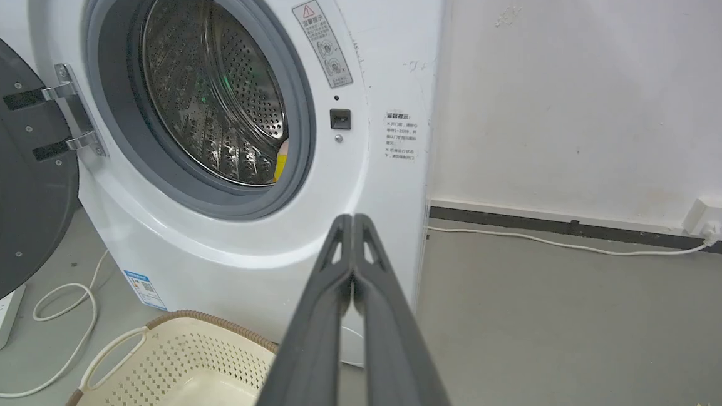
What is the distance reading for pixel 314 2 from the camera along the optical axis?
0.28 meters

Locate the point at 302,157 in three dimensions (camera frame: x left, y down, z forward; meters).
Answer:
(0.071, -0.055, 0.366)

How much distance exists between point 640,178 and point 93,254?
1.53 metres

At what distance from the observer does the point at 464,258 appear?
0.83 meters

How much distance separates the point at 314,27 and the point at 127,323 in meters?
0.78

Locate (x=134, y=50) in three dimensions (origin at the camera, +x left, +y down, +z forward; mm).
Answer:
(338, -228, 433)

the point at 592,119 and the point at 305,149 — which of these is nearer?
the point at 305,149

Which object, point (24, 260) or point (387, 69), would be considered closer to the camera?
point (387, 69)

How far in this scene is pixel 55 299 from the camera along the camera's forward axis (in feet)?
2.42

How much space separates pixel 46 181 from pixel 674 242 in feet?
4.40

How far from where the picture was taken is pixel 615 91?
2.228 feet

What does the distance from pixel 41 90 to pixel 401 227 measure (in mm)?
518

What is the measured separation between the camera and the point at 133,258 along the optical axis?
1.889 ft

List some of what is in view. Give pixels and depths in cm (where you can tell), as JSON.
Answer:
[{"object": "white wall", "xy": [572, 77], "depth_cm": 69.0}, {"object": "wall socket", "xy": [713, 218]}]

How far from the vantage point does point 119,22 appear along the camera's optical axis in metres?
0.37

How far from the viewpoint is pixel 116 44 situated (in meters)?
0.39

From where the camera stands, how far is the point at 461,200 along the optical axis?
0.92 meters

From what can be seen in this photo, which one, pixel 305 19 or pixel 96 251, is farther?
pixel 96 251
